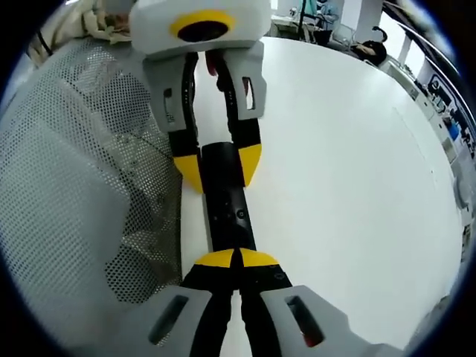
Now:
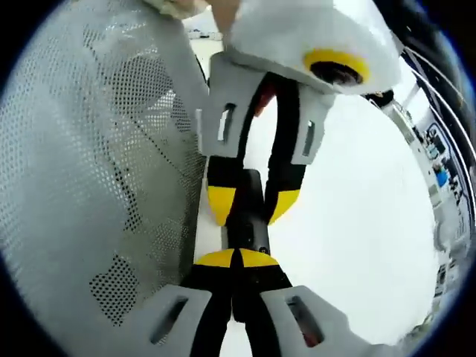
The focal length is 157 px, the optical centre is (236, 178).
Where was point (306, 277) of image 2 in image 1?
[299, 241]
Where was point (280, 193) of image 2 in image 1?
[240, 150]
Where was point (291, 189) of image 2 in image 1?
[250, 144]
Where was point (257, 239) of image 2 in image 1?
[234, 202]
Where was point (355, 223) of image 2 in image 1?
[354, 178]
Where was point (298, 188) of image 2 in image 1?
[258, 143]
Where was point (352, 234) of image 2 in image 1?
[351, 190]
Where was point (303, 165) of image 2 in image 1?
[254, 119]
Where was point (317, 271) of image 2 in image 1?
[312, 233]
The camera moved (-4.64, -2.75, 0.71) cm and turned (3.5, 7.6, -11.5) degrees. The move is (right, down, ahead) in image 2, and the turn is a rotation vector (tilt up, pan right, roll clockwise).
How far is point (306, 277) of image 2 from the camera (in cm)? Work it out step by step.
Same point in image 1: (299, 241)
Lens distortion: too large to triangulate
Depth ≈ 13.2 cm
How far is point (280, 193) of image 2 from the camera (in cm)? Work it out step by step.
Same point in image 1: (240, 150)
Lens distortion: small
Without the rotation = (240, 150) rotated by (-3.5, -7.6, 11.5) degrees = (224, 159)
Parallax in x = 224 - 280 = -56 px
Pixels from centre = 224 - 236 = -12 px
Depth = (focal length × move right - pixels from centre × move ahead) / parallax = (157 × (-4.64) - (-12) × 0.71) / (-56) = (-728.48 - (-8.52)) / (-56) = -719.96 / (-56) = 12.9 cm
